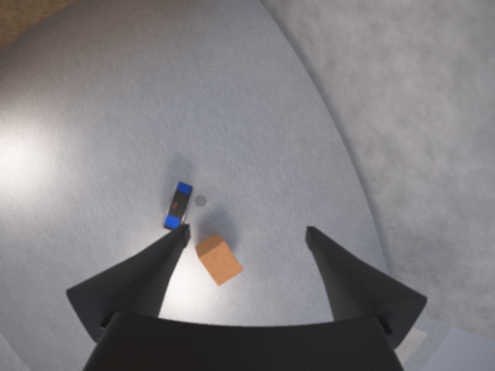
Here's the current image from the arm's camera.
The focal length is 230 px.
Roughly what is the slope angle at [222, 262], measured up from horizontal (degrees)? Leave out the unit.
0
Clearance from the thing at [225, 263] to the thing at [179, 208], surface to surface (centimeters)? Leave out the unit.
4.7
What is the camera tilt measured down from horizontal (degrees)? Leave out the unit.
73
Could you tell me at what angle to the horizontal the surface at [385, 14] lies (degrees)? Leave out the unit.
90
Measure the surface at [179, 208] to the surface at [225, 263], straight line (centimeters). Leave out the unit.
11.8
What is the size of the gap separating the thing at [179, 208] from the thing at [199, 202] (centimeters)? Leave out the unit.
1.2
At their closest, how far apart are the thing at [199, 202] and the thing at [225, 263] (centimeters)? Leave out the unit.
5.9
